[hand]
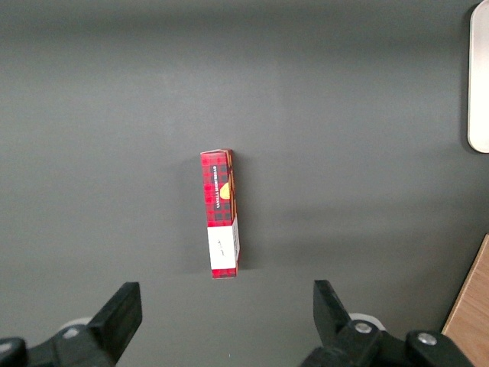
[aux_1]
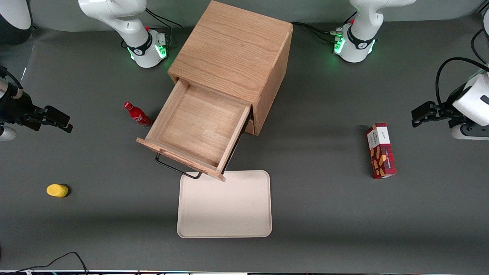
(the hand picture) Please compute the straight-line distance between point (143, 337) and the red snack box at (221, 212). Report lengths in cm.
36.9
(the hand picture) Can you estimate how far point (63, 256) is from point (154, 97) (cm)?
35.8
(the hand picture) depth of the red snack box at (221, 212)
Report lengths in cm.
46.9
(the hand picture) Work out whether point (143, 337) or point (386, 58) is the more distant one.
point (143, 337)
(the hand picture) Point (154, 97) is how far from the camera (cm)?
52.3
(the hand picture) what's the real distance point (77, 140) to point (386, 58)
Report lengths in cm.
56.7
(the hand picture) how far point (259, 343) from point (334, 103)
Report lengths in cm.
49.7
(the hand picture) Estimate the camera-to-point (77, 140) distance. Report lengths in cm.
53.8
